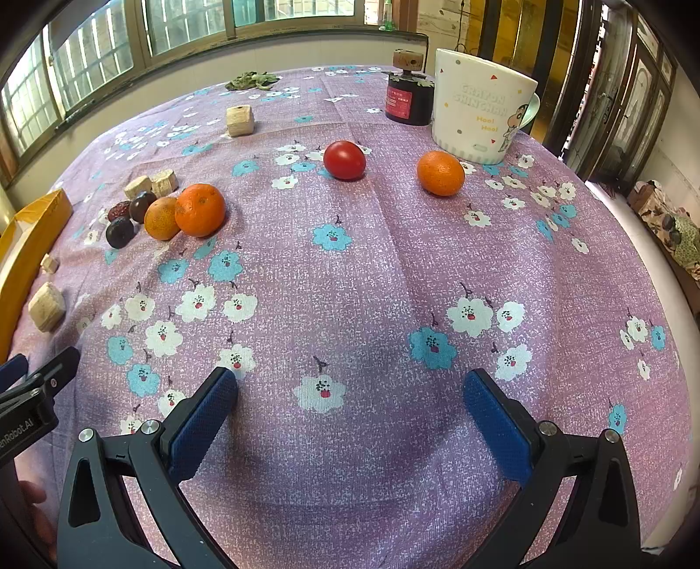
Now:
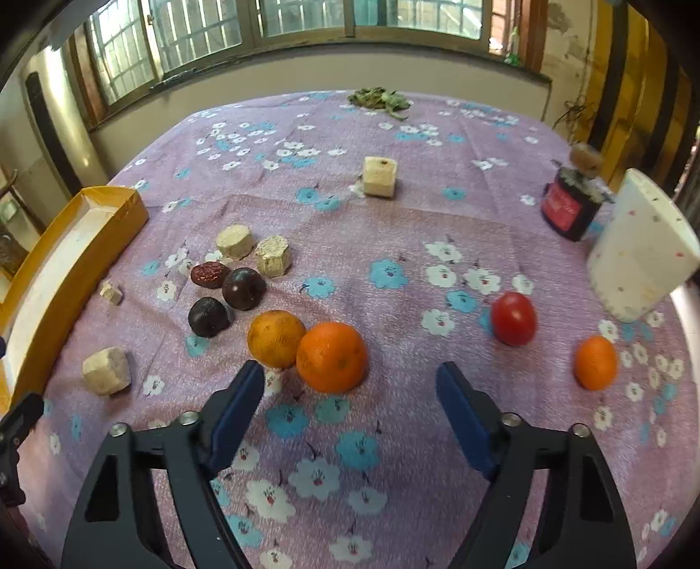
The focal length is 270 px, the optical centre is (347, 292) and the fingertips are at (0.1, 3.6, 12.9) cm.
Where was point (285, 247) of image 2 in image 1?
[170, 172]
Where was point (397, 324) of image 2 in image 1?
[252, 190]
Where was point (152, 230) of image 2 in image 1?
[76, 215]
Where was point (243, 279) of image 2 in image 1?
[142, 196]
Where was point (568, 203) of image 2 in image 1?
[401, 95]
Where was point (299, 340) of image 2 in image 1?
[176, 202]
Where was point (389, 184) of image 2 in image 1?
[246, 120]
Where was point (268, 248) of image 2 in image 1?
[159, 176]
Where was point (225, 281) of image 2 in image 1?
[130, 205]
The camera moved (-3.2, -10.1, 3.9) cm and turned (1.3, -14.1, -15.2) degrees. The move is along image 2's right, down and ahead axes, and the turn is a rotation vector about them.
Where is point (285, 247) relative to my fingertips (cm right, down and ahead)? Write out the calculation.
Match in image 1: (170, 172)
Lens distortion: too large to triangulate
Depth: about 17.4 cm
Right of the camera = (x - centre x) * depth / focal length = (285 - 347) * 17.4 / 270 = -4.0 cm
Down from the camera = (y - centre y) * depth / focal length = (247 - 292) * 17.4 / 270 = -2.9 cm
From the fingertips = (right, down, depth) - fingertips = (-4.0, -2.9, 17.4) - (0.1, 3.6, 12.9) = (-4.1, -6.5, 4.5) cm
Would closing now pinch that exact spot? no
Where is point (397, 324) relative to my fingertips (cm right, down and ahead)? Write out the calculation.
Match in image 1: (252, 190)
Lens distortion: too large to triangulate
Depth: about 15.6 cm
Right of the camera = (x - centre x) * depth / focal length = (397 - 347) * 15.6 / 270 = 2.9 cm
Down from the camera = (y - centre y) * depth / focal length = (324 - 292) * 15.6 / 270 = 1.8 cm
From the fingertips = (right, down, depth) - fingertips = (2.9, 1.8, 15.6) - (0.1, 3.6, 12.9) = (2.8, -1.8, 2.7) cm
Would closing now pinch that exact spot? no
